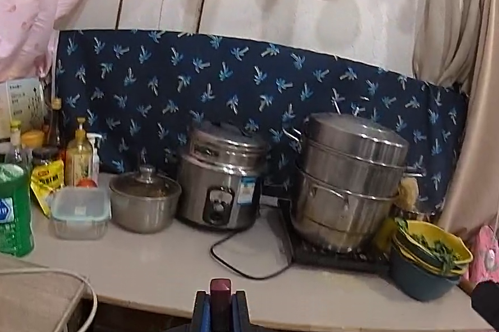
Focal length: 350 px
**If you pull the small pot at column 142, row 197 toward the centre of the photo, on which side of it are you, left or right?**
right

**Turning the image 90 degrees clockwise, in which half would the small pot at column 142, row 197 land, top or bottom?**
top

